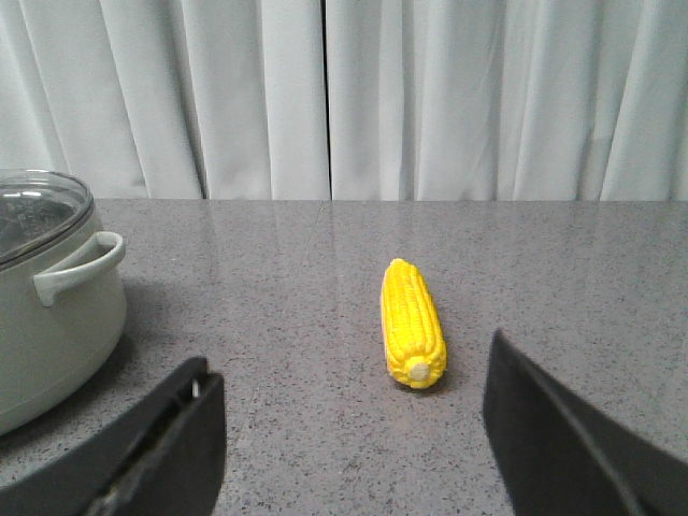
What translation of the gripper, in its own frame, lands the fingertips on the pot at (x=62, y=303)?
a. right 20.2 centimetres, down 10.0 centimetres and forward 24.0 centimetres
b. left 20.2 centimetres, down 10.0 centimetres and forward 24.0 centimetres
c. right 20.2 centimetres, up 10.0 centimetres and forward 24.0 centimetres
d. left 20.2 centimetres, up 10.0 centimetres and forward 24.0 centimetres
b
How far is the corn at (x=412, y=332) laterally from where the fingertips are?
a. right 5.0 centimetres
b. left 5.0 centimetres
a
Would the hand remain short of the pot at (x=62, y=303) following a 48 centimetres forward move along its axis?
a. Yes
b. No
b
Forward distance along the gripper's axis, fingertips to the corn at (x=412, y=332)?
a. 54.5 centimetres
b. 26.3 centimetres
b
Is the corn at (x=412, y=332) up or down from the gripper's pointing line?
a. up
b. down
b
